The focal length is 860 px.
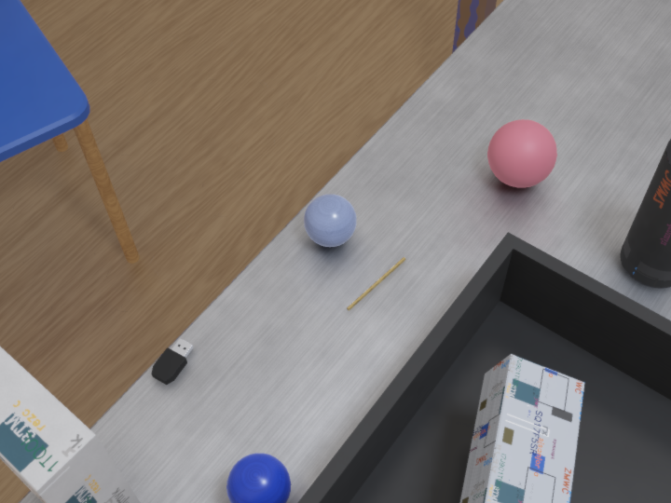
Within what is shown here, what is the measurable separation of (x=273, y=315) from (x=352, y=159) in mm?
170

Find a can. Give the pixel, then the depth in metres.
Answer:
[666,218], 0.609 metres

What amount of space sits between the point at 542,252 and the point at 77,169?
1567 mm

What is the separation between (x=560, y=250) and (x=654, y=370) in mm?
132

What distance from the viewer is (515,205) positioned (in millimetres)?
726

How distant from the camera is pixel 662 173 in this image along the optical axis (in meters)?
0.594

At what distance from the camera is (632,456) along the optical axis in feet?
1.960

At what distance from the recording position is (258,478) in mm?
554

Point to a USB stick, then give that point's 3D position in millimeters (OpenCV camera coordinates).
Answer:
[171, 362], at (-122, 83, 640)

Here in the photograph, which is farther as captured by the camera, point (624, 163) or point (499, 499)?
point (624, 163)

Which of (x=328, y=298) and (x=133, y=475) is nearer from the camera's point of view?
(x=133, y=475)

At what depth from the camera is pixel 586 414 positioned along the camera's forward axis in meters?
0.616

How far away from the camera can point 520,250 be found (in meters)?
0.610

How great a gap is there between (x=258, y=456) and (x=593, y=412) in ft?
0.791

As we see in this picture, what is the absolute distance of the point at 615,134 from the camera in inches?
30.21

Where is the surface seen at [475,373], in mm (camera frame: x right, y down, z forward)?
(104, 90, 636)

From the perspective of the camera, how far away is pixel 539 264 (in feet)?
1.984

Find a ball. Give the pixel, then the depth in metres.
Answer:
(258, 485), 0.552 metres

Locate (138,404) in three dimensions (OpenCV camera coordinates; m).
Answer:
(-0.145, 0.113, 0.631)

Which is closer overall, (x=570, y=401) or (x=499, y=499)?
(x=499, y=499)
